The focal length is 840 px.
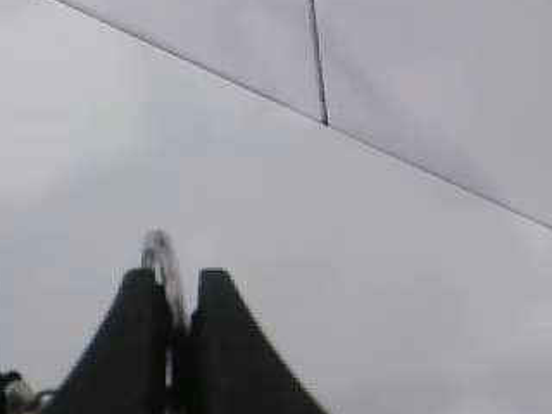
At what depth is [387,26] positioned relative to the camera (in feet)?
1.280

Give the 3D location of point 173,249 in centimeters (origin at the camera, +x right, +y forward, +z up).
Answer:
(-5.1, 42.3, -2.1)

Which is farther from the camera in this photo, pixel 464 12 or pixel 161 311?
pixel 464 12

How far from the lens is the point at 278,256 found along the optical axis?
1.354 ft

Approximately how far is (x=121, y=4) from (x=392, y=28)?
0.713ft

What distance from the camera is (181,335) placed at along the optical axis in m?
0.109

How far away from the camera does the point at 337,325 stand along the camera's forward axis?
1.254ft

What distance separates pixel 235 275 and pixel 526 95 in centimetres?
15.2

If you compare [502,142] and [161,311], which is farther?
[502,142]

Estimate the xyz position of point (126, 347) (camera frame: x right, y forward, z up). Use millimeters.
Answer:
(-17, 96, -16)

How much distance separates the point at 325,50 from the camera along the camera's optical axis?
1.413 feet

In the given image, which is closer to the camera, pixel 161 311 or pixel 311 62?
pixel 161 311

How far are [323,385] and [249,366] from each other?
0.276 meters

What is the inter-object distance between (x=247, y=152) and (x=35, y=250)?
0.414 ft

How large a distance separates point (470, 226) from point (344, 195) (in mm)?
62

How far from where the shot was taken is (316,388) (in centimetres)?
36.2

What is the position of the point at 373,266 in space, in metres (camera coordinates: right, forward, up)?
(0.045, 0.403, -0.027)

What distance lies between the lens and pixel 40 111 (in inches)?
20.14

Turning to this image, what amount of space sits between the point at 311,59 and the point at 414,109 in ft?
0.204

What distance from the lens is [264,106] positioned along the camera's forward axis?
491mm

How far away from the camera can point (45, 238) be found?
43.7 cm
